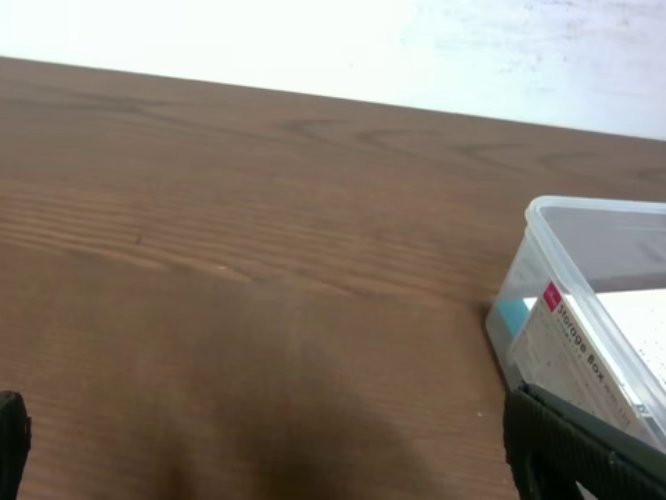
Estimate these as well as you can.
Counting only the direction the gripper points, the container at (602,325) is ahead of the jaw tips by 9 cm.
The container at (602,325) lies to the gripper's right.
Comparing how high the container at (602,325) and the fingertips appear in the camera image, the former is higher.
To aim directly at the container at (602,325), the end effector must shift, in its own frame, down.
